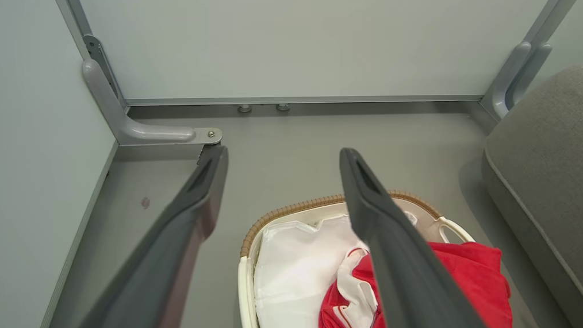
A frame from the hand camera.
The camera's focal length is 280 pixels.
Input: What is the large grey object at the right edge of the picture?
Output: It is a padded, fabric-covered object that looks like part of a sofa or cushion.
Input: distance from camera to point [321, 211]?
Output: Depth: 43.3cm.
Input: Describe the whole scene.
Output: Two dark gripper fingers reach over a grey floor, with a rounded basket of red and white cloth below them. White panels with grey metal-looking frames and supports stand at the back and left. A grey, fabric-covered piece that looks like furniture is on the right.
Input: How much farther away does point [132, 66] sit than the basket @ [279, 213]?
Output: Depth difference is 16.1cm.
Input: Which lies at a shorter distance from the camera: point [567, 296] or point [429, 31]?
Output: Point [567, 296] is nearer the lens.
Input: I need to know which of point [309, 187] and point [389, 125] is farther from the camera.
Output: Point [389, 125] is further away.
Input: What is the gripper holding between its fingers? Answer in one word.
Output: Nothing
